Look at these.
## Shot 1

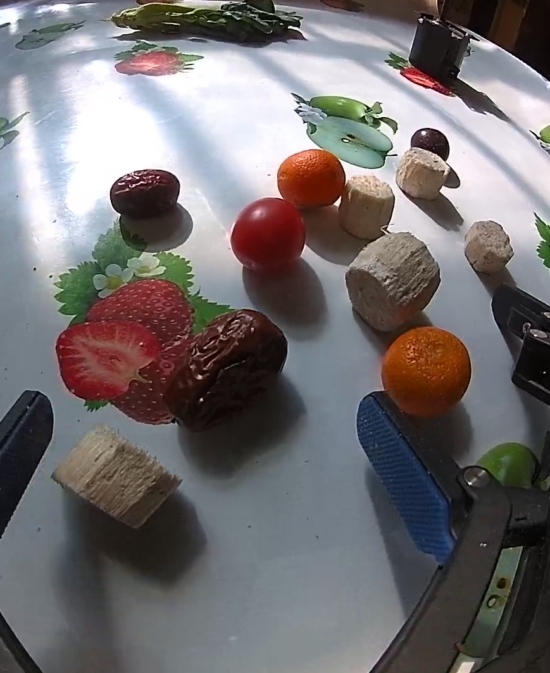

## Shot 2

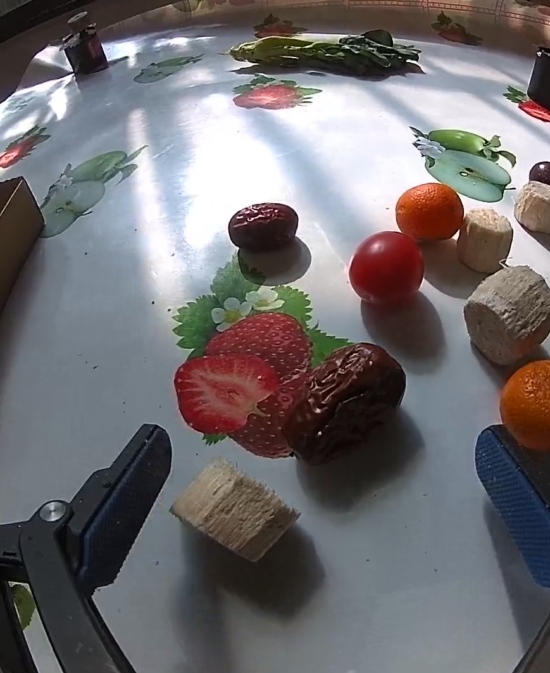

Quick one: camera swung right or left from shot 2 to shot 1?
right
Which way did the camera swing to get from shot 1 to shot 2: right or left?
left
